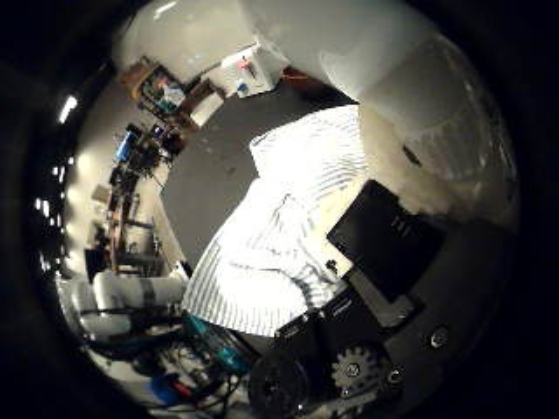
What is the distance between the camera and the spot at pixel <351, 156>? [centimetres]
In this image, the depth of the spot at pixel <351, 156> is roughly 22.6cm.
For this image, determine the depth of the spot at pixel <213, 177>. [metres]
In camera coordinates, the spot at pixel <213, 177> has a depth of 0.354m.
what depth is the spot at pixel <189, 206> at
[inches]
Looking through the camera, the spot at pixel <189, 206> is about 14.1in away.
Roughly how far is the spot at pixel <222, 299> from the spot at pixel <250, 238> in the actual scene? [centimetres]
The distance of the spot at pixel <222, 299> from the spot at pixel <250, 238> is about 14.3cm.
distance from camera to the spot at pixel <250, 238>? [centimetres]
The depth of the spot at pixel <250, 238> is 22.2cm.
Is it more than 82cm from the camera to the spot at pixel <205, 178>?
no
